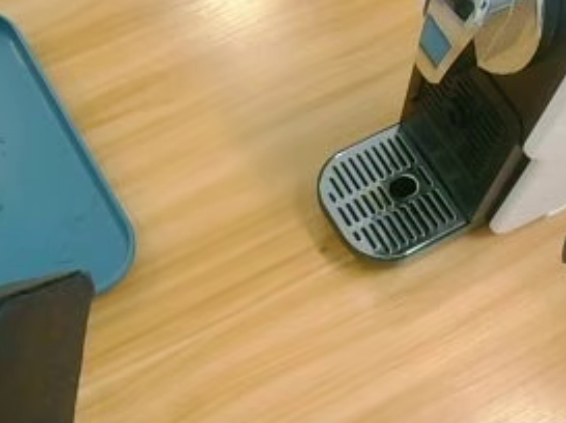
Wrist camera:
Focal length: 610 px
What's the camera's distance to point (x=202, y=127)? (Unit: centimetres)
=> ~44.7 centimetres.
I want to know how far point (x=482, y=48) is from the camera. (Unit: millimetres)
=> ~290 millimetres.
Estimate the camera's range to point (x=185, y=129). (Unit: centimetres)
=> ~44.6 centimetres.
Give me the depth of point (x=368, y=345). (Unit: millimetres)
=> ~374 millimetres.
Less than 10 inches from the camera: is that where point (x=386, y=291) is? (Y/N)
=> N.
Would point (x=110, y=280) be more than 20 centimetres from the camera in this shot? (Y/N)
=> Y.
